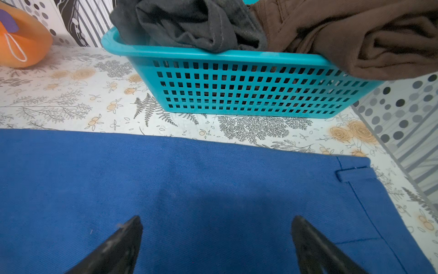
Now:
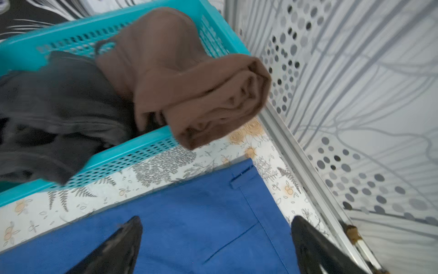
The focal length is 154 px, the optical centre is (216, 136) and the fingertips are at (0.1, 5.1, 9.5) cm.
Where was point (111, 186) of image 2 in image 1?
[193, 124]
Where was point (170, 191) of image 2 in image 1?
[257, 150]
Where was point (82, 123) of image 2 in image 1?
[243, 10]
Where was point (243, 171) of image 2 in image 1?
[356, 167]
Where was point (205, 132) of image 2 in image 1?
[373, 63]
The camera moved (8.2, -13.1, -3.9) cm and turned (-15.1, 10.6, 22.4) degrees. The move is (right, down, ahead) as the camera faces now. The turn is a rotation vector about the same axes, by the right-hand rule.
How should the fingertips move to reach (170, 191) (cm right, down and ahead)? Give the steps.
In image 1: (257, 150)
Lens distortion: small
With the camera's turn undone = (257, 150) rotated by (15.1, -10.6, -22.4) degrees = (223, 99)
Shift in y = 99 - 191 = -92 px
Pixels from centre = 99 - 136 = -37 px
Depth = (focal length * move down - pixels from centre * move ahead) / shift = (154 * (-13.1) - (-37) * (-3.9)) / (-92) = (-2017.4 - 144.3) / (-92) = -2161.7 / (-92) = 23.5 cm
Right of the camera ~ -7.1 cm
Down from the camera ~ 7.7 cm
From the fingertips = (right, down, depth) - fingertips = (-7.1, 7.7, 23.5) - (0.1, 5.1, 9.5) = (-7.2, 2.6, 14.0) cm
Between the fingers? no
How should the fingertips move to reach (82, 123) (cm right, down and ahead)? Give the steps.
In image 1: (243, 10)
Lens distortion: small
With the camera's turn undone = (243, 10) rotated by (15.1, -10.6, -22.4) degrees = (142, -77)
Shift in y = -77 - 123 = -200 px
Pixels from centre = -77 - 136 = -213 px
Depth = (focal length * move down - pixels from centre * move ahead) / shift = (154 * (-13.1) - (-213) * (-3.9)) / (-200) = (-2017.4 - 830.7) / (-200) = -2848.1 / (-200) = 14.2 cm
Right of the camera = (x - centre x) * depth / focal length = (82 - 216) * 14.2 / 154 = -12.4 cm
Down from the camera = (y - centre y) * depth / focal length = (123 - 136) * 14.2 / 154 = -1.2 cm
From the fingertips = (right, down, depth) - fingertips = (-12.4, -1.2, 14.2) - (0.1, 5.1, 9.5) = (-12.5, -6.3, 4.7) cm
Between the fingers? no
